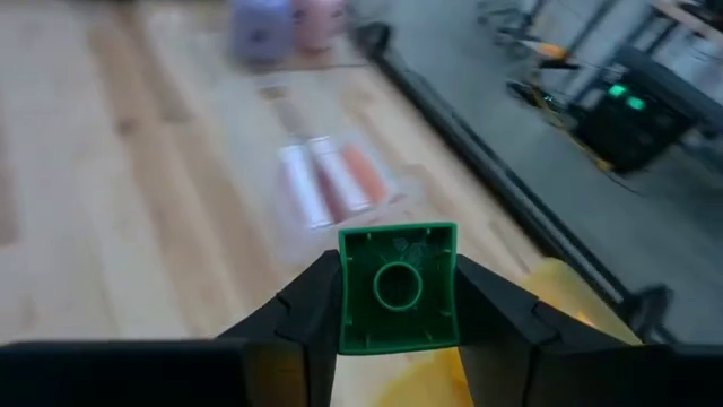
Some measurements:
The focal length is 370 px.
**Question:** Which one is closer up, the spot at pixel (656,158) or the spot at pixel (389,70)?
**Answer:** The spot at pixel (389,70)

**Question:** Depth comparison between the spot at pixel (647,132) and the spot at pixel (53,172): which is farther?
**Answer:** The spot at pixel (647,132)

**Question:** The spot at pixel (146,233): less than 59 centimetres from camera? Yes or no?
**Answer:** Yes

**Question:** If I drew a straight line from the spot at pixel (602,178) to the spot at pixel (146,233), how long would it be? A rough figure will do. Spell it out.
**Answer:** Two hundred seventy-four centimetres

**Question:** So how far away from us is the spot at pixel (636,285) in this picture? A rough figure will do. Spell it out.
**Answer:** One hundred eighty-four centimetres

**Question:** Along the viewing direction, how far away is the spot at pixel (602,178)? A rough figure will do. Spell it out.
**Answer:** Two hundred forty centimetres

